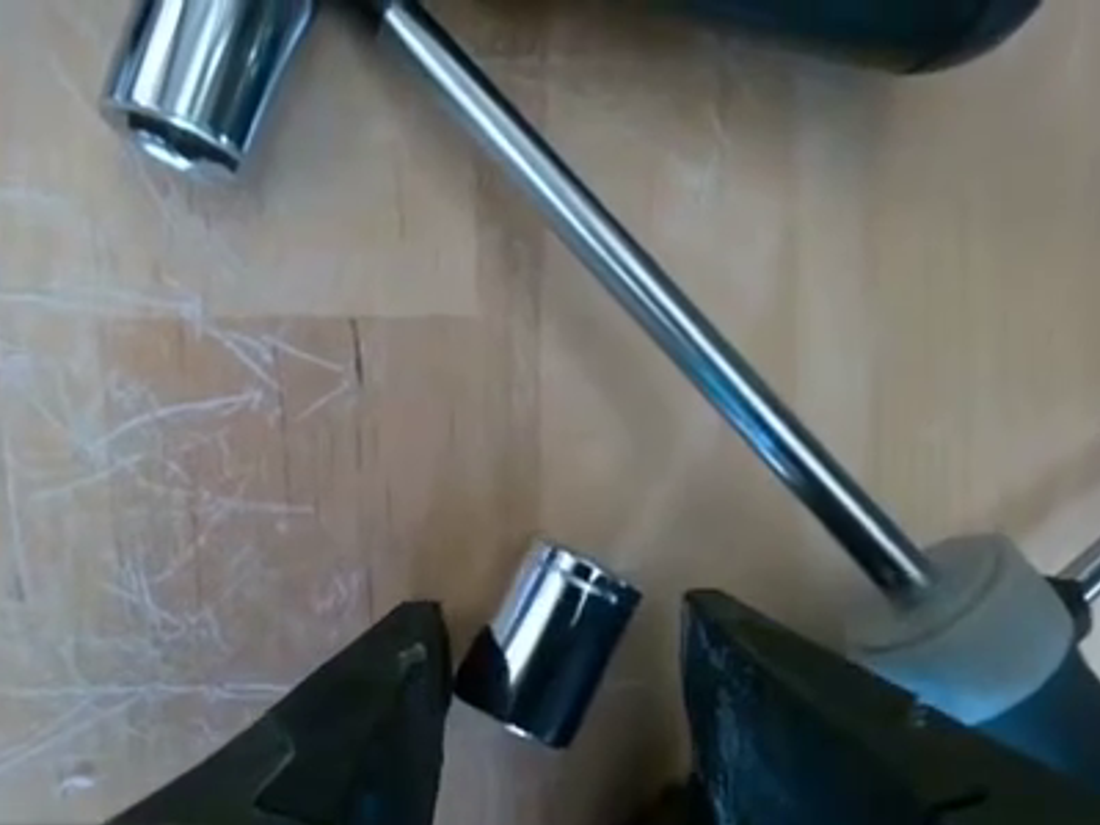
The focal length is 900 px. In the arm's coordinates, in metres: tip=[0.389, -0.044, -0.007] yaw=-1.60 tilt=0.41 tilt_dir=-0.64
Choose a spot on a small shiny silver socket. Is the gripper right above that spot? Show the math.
Small shiny silver socket: at (550, 641)
Spot straight below the gripper: (551, 648)
Error right in the picture ≈ -0.001 m
Error up in the picture ≈ 0.002 m
Picture right, in the arm's axes = (cos(yaw), sin(yaw)) = (cos(-1.60), sin(-1.60)) = (-0.029, -1.000)
Picture up, in the arm's axes = (-sin(yaw), cos(yaw)) = (1.000, -0.029)
Move = error right × picture right + error up × picture up = -0.001 × (-0.029, -1.000) + 0.002 × (1.000, -0.029) = (0.002, 0.001) m
Target = tip + move = (0.389, -0.044) + (0.002, 0.001) = (0.391, -0.043) m
Length of the move = √(0.002² + 0.001²) = 0.002 m
Lined up (within 0.02 m)? 0.002 < 0.02, so yes
